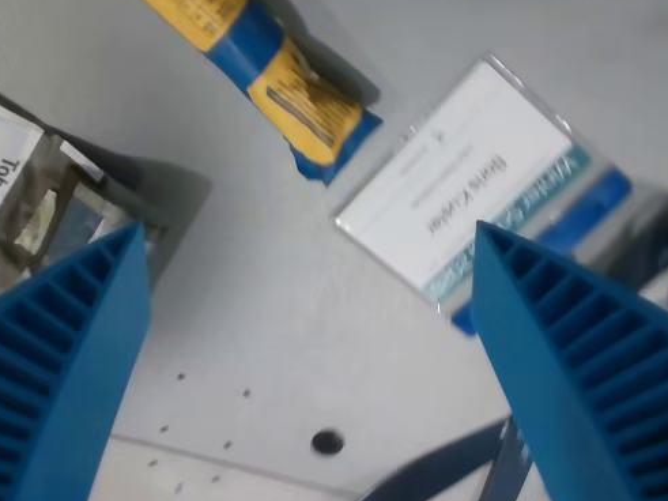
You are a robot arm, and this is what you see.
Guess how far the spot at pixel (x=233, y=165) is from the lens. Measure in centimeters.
38.7 cm or so.
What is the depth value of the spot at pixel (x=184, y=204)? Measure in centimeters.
Looks like 39.5 cm.
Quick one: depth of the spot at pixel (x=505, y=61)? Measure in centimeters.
Approximately 36.9 cm.
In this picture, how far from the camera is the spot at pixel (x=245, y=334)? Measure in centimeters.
I'd estimate 42.7 cm.
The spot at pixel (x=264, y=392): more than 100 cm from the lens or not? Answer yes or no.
No
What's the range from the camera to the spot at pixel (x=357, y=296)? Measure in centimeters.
I'd say 41.9 cm.
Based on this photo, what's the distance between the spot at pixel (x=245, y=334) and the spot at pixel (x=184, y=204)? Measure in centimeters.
I'd say 7.8 cm.
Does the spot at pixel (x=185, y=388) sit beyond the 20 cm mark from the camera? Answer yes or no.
Yes
